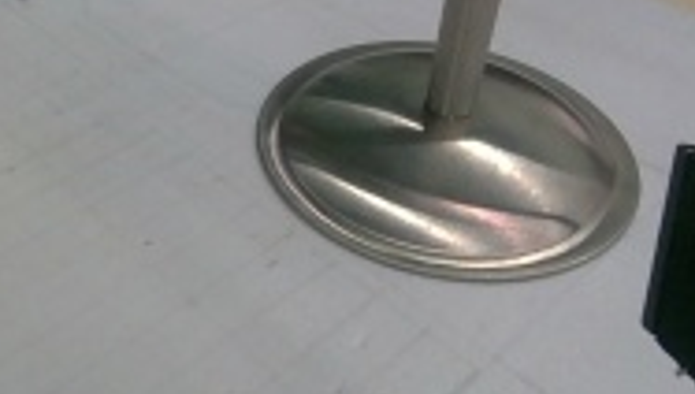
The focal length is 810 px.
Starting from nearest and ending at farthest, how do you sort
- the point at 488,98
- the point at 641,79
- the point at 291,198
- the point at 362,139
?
the point at 291,198, the point at 362,139, the point at 488,98, the point at 641,79

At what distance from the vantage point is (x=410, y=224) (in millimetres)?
294

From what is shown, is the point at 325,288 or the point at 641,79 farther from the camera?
the point at 641,79

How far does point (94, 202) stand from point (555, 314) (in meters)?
0.163

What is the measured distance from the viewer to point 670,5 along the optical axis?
17.49 inches

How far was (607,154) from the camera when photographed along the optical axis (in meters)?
0.340

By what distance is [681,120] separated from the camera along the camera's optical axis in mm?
369

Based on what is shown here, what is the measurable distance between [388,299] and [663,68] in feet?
0.651

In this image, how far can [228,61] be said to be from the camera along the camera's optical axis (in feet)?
1.216

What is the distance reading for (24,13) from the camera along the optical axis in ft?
1.270

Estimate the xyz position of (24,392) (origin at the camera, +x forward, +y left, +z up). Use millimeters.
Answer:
(231, 96, -59)

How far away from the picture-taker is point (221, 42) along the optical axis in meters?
0.381

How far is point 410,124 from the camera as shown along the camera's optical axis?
332 millimetres

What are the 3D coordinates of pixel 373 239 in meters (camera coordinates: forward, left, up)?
(0.289, -0.008, -0.014)

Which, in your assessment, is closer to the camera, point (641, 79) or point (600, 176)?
point (600, 176)

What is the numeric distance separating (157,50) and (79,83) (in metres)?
0.043

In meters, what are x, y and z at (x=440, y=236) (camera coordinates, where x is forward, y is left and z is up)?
(0.291, -0.030, -0.013)

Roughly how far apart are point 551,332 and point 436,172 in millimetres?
71

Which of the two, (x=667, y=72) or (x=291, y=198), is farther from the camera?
(x=667, y=72)

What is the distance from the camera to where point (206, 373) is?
0.244 m

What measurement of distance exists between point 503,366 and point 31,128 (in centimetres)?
20.1

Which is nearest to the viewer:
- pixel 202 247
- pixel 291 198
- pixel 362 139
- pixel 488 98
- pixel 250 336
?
pixel 250 336

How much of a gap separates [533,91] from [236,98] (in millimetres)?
125
